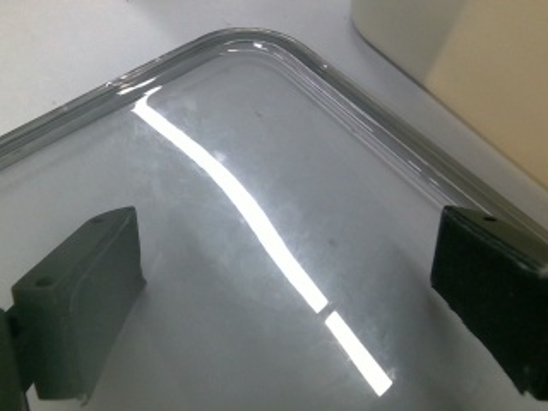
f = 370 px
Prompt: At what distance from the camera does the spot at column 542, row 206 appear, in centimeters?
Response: about 12.3 cm

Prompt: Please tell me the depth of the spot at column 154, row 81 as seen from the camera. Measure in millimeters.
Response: about 137 mm

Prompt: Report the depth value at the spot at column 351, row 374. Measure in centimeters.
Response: about 9.5 cm

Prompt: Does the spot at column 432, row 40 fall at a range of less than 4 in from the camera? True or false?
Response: false

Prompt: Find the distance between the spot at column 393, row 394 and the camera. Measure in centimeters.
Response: about 9.4 cm

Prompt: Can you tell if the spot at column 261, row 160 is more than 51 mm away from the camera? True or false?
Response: true

